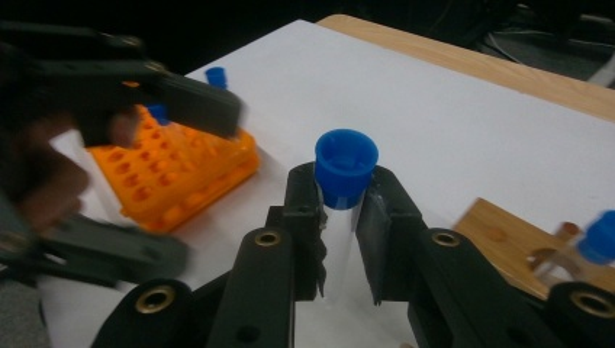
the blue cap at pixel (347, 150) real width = 1.3 centimeters
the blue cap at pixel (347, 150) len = 1.9 centimeters
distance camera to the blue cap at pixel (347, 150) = 7.4 centimeters
